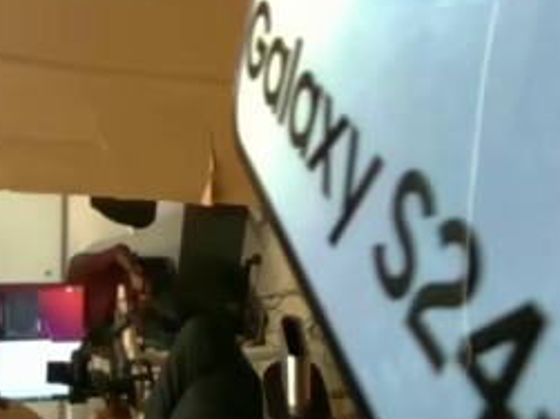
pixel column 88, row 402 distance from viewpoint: 2.29 metres
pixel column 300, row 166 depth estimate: 0.07 metres
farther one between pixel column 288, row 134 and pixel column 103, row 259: pixel column 103, row 259
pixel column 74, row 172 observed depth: 0.80 metres
